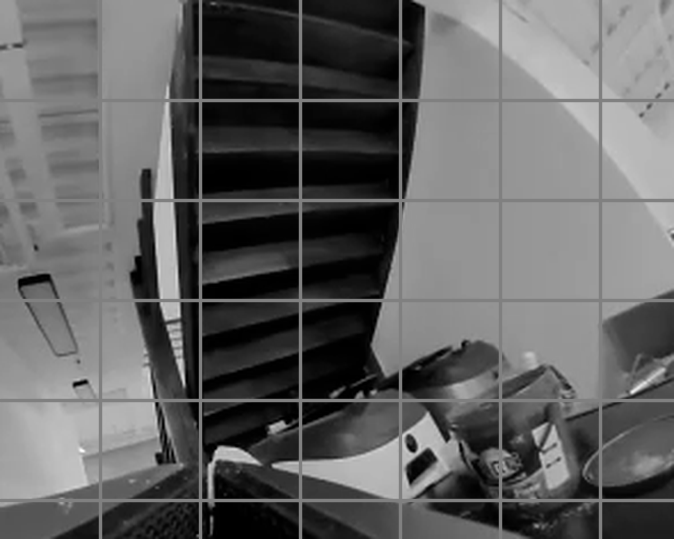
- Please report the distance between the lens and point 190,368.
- Roughly 1.55 metres.
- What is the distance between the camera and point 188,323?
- Roughly 1.45 metres.
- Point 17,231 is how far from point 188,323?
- Roughly 0.97 metres.
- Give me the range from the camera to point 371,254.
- Roughly 2.05 metres.
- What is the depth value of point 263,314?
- Roughly 1.73 metres.
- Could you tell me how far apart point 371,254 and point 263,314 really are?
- Roughly 0.72 metres.
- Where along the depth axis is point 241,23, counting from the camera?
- Roughly 1.15 metres.
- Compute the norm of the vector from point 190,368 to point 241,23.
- Roughly 1.56 metres.
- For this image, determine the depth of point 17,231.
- Roughly 1.15 metres.
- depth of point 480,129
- Roughly 1.66 metres.
